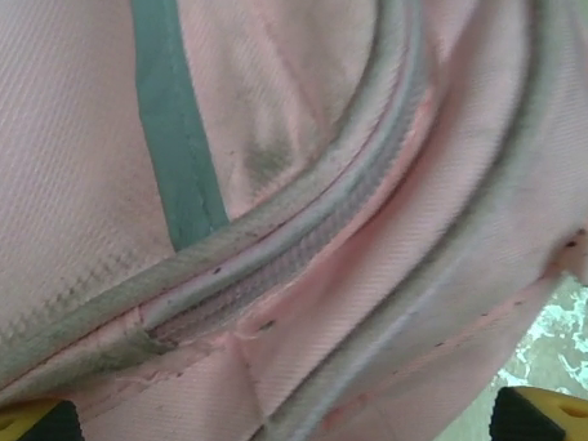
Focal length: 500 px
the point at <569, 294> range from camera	8.2 inches
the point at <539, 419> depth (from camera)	3.1 inches
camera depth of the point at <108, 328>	3.6 inches
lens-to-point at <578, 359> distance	7.9 inches
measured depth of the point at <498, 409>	3.7 inches
